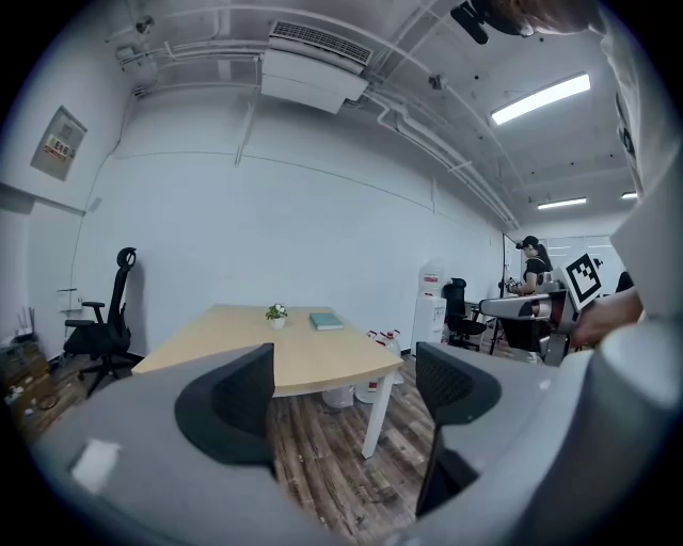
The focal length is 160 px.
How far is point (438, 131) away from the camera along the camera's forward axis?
144.1 centimetres

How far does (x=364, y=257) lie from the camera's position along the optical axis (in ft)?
5.534

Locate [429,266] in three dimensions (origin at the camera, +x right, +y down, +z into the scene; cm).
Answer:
(112.9, -6.0, 196.7)

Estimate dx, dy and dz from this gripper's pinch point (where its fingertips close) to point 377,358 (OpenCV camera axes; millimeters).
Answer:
(133, 314, 504)

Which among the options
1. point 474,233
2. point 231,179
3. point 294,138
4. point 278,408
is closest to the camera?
point 278,408

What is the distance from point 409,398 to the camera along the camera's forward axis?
1.175m

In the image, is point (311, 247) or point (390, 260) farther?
point (390, 260)

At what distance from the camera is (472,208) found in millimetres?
2727

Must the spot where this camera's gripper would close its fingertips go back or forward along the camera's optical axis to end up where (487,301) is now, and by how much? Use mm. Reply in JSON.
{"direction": "forward", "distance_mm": 88}

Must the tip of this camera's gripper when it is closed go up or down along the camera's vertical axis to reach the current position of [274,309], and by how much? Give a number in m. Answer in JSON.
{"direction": "down", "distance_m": 0.160}

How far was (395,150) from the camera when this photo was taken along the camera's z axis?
1847 millimetres

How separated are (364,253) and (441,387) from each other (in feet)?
5.431

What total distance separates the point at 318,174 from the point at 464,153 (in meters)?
2.058

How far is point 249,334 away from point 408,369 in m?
1.775

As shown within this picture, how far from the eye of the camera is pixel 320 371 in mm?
498

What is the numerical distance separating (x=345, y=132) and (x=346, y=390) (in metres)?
2.596

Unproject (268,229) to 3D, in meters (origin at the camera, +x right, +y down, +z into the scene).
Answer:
(-0.644, -0.352, 1.293)

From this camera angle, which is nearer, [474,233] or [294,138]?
[294,138]

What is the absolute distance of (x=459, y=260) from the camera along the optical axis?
248.1cm

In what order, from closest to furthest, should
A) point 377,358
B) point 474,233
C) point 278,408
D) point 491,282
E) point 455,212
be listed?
point 377,358 < point 278,408 < point 455,212 < point 474,233 < point 491,282

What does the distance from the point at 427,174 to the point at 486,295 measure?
315.6cm

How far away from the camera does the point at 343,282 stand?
1.594 m

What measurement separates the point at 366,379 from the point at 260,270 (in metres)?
1.162

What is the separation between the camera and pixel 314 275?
147.4 cm

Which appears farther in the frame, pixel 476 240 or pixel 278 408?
pixel 476 240

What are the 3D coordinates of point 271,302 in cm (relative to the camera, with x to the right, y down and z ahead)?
(-62.5, 27.7, 132.4)

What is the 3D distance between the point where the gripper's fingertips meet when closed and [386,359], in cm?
61.4
